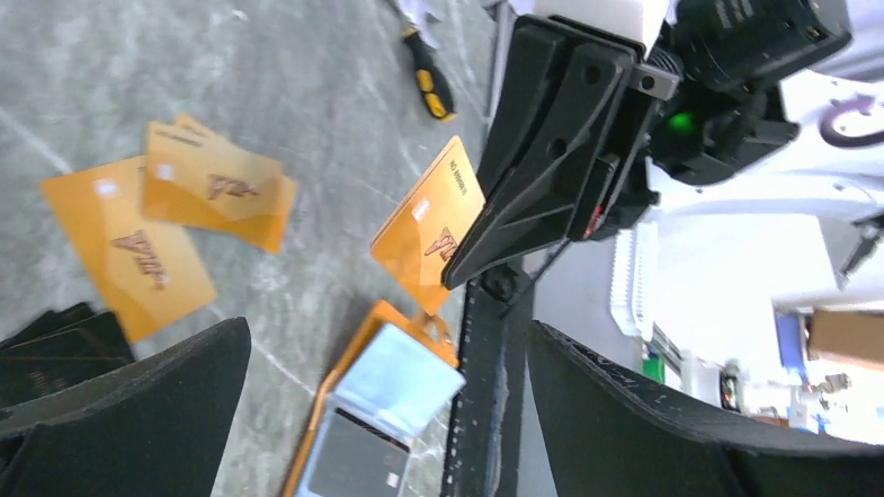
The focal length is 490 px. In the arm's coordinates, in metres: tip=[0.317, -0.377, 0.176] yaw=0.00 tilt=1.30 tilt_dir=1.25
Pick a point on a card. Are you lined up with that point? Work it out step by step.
Card: at (425, 230)
Spot straight below the gripper: (167, 358)
Offset right in the picture ~ 0.037 m
Offset up in the picture ~ 0.046 m
Picture right, in the arm's axes = (cos(yaw), sin(yaw)) = (cos(0.00), sin(0.00)) = (1.000, 0.000)
Picture up, in the arm's axes = (-sin(yaw), cos(yaw)) = (0.000, 1.000)
Move = offset right * picture right + offset up * picture up = 0.037 * (1.000, 0.000) + 0.046 * (0.000, 1.000) = (0.037, 0.046) m
Goal = tip + move = (0.317, -0.377) + (0.037, 0.046) = (0.354, -0.331) m
Distance to move = sqrt(0.037**2 + 0.046**2) = 0.059 m
Lined up (within 0.02 m)? 0.059 >= 0.02, so no
